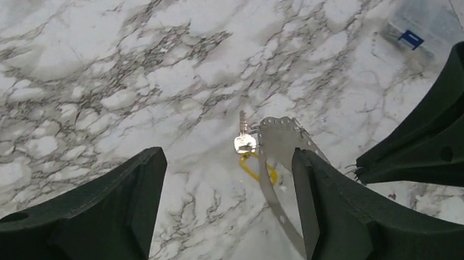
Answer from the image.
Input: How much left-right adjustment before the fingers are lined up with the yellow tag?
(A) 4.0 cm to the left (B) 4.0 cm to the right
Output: (B)
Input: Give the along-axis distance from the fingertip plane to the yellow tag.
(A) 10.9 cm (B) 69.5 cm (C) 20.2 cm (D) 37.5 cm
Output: (A)
